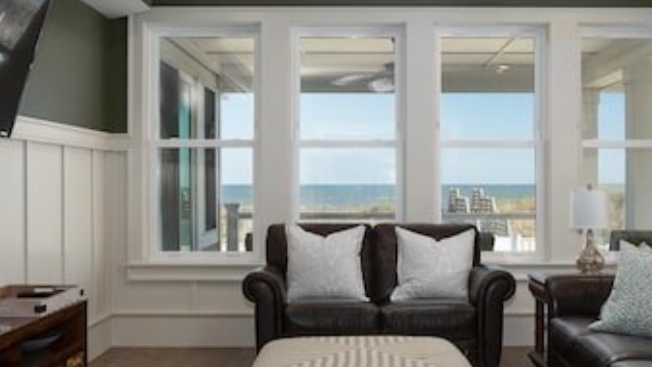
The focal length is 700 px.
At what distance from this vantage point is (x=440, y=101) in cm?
523

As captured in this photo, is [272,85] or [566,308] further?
[272,85]

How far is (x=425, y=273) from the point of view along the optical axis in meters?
4.32

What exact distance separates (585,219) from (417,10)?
6.45ft

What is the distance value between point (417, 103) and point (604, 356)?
2656mm

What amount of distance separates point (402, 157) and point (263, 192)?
106 centimetres

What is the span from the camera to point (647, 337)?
3131mm

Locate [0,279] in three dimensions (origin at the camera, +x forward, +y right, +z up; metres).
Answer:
(3.68, -1.66, -0.49)

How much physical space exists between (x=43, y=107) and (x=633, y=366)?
342 centimetres

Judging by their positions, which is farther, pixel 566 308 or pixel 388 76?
pixel 388 76

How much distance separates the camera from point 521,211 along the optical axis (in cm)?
523

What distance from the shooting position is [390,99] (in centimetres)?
530

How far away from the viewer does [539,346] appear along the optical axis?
4.27 meters

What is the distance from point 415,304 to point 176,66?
8.71 feet

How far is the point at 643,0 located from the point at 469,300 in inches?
107

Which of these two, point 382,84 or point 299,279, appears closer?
point 299,279

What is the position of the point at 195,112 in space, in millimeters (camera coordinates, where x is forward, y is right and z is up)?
(5383, -982, 535)

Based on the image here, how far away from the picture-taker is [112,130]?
5.23 meters

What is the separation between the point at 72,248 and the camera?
4.56 meters

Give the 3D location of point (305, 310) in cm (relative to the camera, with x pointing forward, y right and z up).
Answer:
(401, -11, -73)

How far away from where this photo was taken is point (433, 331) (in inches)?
157
